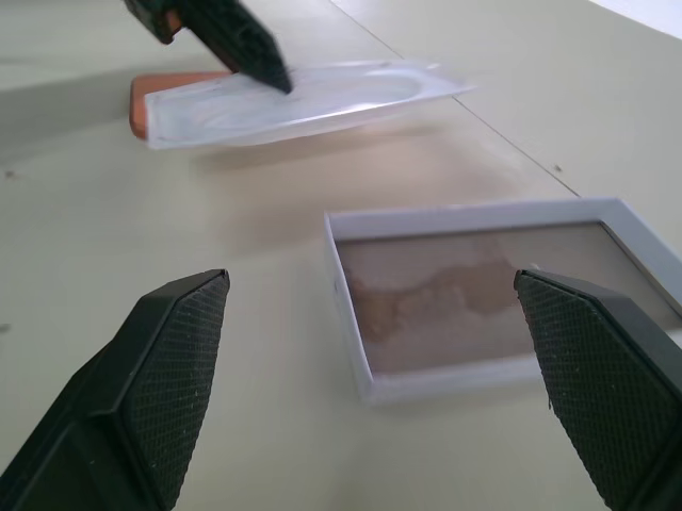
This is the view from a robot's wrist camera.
**Does the point at x=370, y=276 lie beyond 0.5 m of the camera?**
No

**Which is at less depth: the point at x=275, y=78 or the point at x=646, y=341?**
The point at x=646, y=341

**Which of these two is further from the camera: the point at x=554, y=292, the point at x=324, y=227?**
The point at x=324, y=227

**Distance of the point at x=324, y=227 relative to the point at x=299, y=84? [m]**
0.102 m

